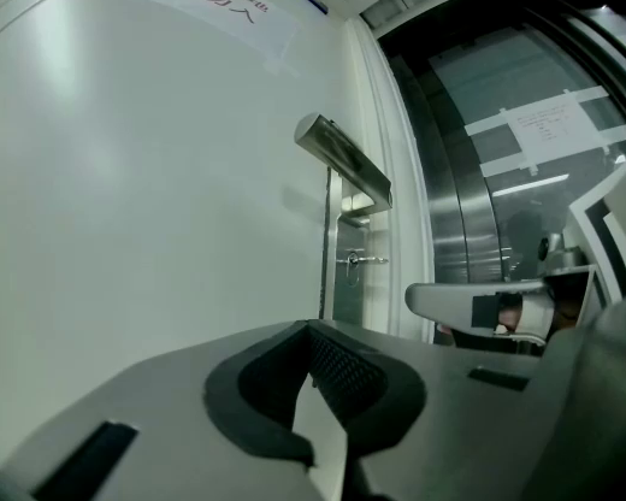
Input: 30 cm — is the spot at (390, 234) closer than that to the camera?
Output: yep
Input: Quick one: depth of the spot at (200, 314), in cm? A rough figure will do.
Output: 11 cm
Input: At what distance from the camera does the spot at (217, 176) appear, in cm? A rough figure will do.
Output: 12 cm
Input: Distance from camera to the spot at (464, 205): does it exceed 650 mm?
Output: nope
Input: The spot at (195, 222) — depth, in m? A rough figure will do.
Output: 0.11 m
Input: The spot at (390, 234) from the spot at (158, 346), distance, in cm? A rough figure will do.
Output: 26 cm
